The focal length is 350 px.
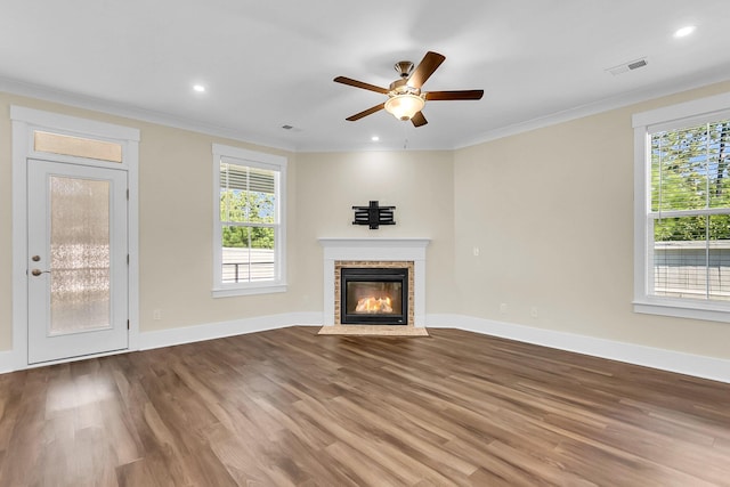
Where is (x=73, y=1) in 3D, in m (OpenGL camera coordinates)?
(-1.85, 1.54, -2.22)

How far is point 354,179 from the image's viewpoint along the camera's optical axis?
5316 millimetres

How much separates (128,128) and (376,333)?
3.89m

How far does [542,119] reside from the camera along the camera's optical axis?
4238 millimetres

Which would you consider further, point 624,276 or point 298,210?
point 298,210

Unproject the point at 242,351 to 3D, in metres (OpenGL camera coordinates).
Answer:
(-1.39, -1.23, -3.95)

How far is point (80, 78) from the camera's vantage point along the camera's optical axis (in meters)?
3.22

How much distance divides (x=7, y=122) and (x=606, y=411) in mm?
5717

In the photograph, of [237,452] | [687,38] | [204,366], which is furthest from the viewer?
[204,366]

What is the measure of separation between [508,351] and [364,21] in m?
3.57

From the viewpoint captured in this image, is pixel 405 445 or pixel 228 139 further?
pixel 228 139

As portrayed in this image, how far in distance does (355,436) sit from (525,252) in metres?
3.30

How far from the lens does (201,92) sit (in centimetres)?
353

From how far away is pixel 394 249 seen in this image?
519cm

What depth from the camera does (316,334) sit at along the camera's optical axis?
186 inches

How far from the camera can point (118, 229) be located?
390 cm

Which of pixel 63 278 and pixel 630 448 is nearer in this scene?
pixel 630 448

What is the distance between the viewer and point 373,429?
2.26 m

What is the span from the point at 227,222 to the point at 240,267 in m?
0.64

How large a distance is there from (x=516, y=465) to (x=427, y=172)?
4079 millimetres

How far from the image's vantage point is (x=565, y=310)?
409 cm

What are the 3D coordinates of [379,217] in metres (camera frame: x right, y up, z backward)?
(0.21, 0.39, -5.25)

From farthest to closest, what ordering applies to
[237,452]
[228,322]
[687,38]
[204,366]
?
[228,322] > [204,366] > [687,38] > [237,452]
